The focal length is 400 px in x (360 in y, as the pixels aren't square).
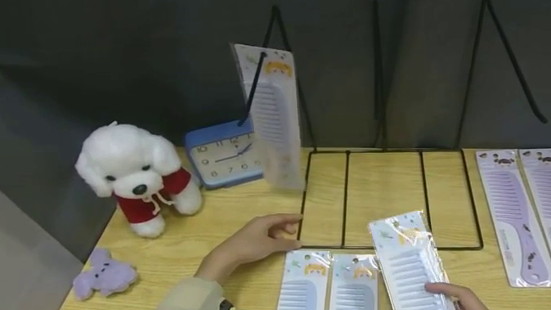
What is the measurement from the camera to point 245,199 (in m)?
0.644

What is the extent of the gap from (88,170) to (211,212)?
186 mm

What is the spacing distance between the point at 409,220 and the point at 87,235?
0.469m

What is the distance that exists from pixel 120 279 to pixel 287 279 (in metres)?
0.221

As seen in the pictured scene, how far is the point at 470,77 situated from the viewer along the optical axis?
1.690ft

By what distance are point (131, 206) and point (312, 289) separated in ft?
0.979

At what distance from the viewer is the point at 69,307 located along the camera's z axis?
56.5 centimetres

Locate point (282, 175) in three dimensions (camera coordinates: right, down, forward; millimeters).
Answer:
(11, 34, 588)

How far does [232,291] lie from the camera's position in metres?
0.524

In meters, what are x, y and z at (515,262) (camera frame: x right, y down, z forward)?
(0.306, 0.151, 0.463)

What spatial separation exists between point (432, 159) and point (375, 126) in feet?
0.370

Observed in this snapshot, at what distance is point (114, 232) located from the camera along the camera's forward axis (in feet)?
2.115

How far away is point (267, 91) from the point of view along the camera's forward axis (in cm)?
46.2

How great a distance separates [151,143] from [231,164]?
148 mm

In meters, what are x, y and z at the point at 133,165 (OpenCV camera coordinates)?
(-0.173, 0.016, 0.525)

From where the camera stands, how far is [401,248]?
0.418m

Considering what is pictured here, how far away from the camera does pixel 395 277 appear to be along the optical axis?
40.3 centimetres

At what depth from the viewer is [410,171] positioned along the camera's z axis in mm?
619
